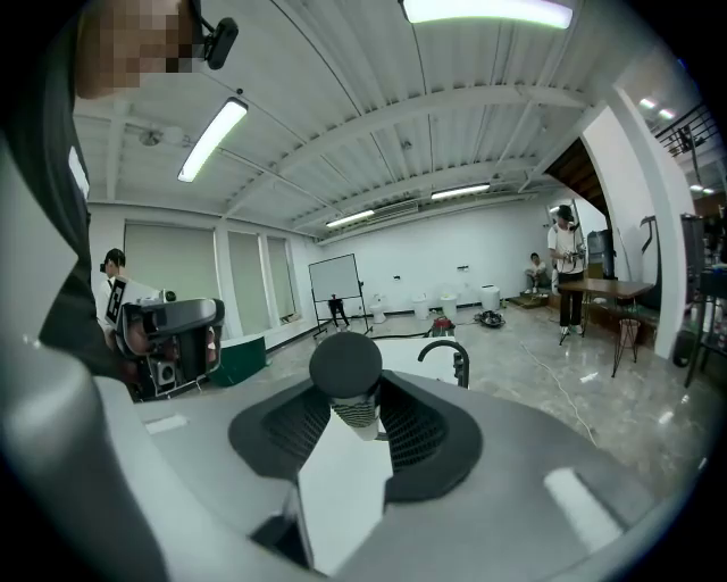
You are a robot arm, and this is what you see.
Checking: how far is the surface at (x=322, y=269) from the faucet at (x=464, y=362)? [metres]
Just about 3.79 m.
